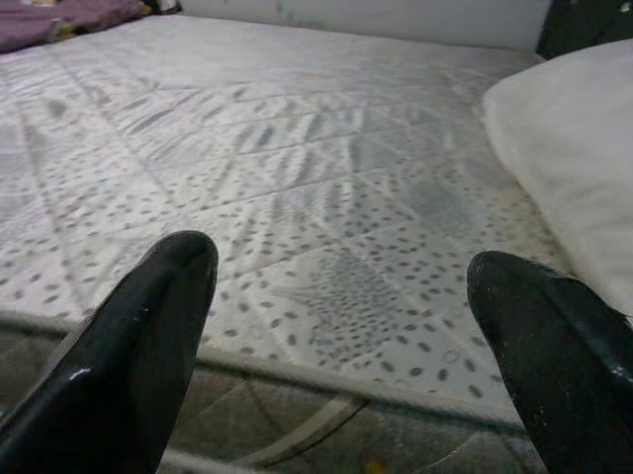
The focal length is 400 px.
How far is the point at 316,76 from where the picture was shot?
0.820 m

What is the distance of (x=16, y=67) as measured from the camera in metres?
0.721

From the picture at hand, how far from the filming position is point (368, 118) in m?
0.629

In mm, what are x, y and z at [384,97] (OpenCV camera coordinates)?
(119, -256, 738)

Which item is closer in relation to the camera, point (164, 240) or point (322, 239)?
point (164, 240)

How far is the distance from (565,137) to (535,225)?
0.090 m

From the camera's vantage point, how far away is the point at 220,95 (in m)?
0.667

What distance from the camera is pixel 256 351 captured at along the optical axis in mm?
249

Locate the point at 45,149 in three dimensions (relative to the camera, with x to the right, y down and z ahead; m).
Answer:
(-0.313, -0.099, 0.456)

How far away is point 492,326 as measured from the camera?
91 mm

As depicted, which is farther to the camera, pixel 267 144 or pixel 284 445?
pixel 267 144

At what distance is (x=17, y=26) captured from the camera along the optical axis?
0.892 m

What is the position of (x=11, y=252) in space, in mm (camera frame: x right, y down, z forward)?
(-237, 13, 308)

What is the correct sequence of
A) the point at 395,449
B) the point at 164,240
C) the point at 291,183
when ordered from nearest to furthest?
the point at 164,240
the point at 395,449
the point at 291,183

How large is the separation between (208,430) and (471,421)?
156 mm

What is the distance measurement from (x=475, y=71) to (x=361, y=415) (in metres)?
0.979

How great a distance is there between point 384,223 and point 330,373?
176 mm

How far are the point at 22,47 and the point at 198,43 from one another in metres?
0.370

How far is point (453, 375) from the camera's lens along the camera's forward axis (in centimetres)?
24.5

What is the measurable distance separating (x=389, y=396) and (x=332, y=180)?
0.863 feet

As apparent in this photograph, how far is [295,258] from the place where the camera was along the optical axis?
325mm

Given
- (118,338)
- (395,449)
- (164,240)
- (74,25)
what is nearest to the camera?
(118,338)

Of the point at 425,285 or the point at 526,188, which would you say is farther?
the point at 526,188
